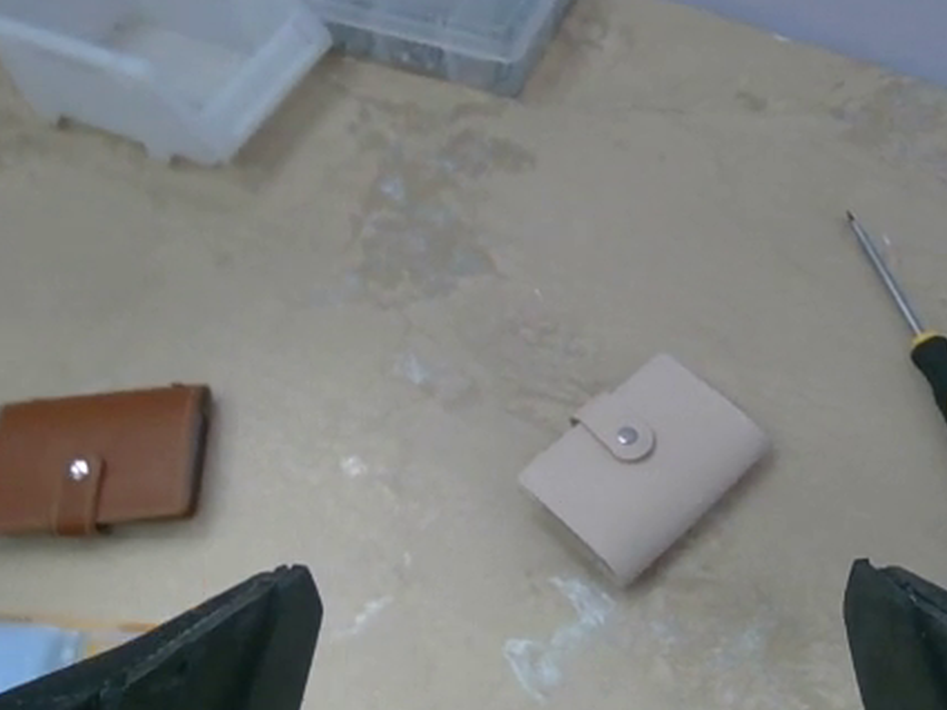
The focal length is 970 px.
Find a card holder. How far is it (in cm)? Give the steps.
Pixel: (658, 448)
Opposite edges: (586, 402), (699, 516)
Apparent size = √((699 - 586)² + (516 - 402)²) = 161 px
True size ≈ 7.9 cm
Distance = focal length · true size / apparent size = 970 · 7.9 / 161 = 47.6 cm
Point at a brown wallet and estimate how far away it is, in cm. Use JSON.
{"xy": [94, 455], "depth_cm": 46.9}
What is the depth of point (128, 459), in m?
0.47
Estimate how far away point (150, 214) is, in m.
0.58
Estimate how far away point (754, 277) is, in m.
0.56
